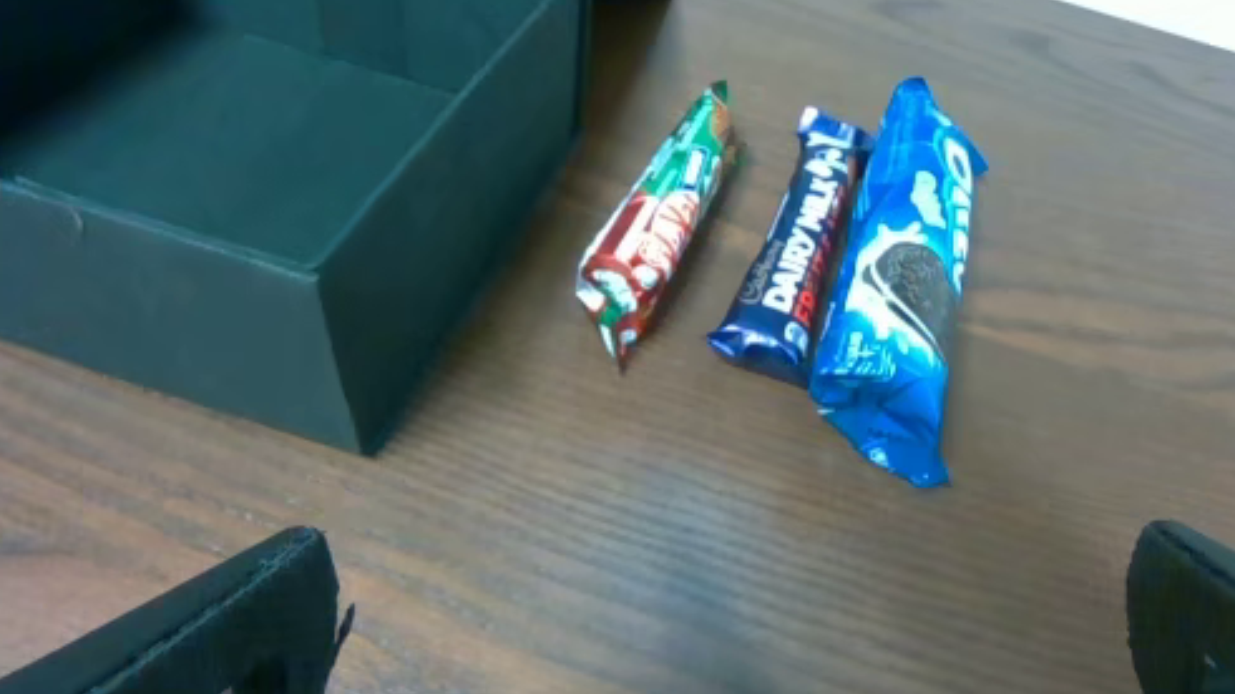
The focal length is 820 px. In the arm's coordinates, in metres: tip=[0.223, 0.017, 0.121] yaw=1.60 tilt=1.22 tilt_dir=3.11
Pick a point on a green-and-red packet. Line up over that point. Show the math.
Green-and-red packet: pixel (640, 245)
Where the gripper would land: below the picture
Gap right in the picture: about -0.013 m
Gap up in the picture: about 0.172 m
Picture right, in the arm's axes = (cos(yaw), sin(yaw)) = (cos(1.60), sin(1.60)) = (-0.029, 1.000)
Picture up, in the arm's axes = (-sin(yaw), cos(yaw)) = (-1.000, -0.029)
Move = gap right * picture right + gap up * picture up = -0.013 * (-0.029, 1.000) + 0.172 * (-1.000, -0.029) = (-0.172, -0.018) m
Target = tip + move = (0.223, 0.017) + (-0.172, -0.018) = (0.051, -0.001) m
Length of the move = sqrt((-0.172)^2 + (-0.018)^2) = 0.173 m
Lined up before moving (within 0.02 m)? 0.173 >= 0.02, so no
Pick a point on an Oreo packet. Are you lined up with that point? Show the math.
Oreo packet: pixel (881, 373)
Where the gripper would land: below the picture
Gap right in the picture: about 0.063 m
Gap up in the picture: about 0.116 m
Picture right, in the arm's axes = (cos(yaw), sin(yaw)) = (cos(1.60), sin(1.60)) = (-0.029, 1.000)
Picture up, in the arm's axes = (-sin(yaw), cos(yaw)) = (-1.000, -0.029)
Move = gap right * picture right + gap up * picture up = 0.063 * (-0.029, 1.000) + 0.116 * (-1.000, -0.029) = (-0.118, 0.060) m
Target = tip + move = (0.223, 0.017) + (-0.118, 0.060) = (0.105, 0.077) m
Length of the move = sqrt((-0.118)^2 + 0.060^2) = 0.132 m
Lined up (within 0.02 m)? 0.132 >= 0.02, so no
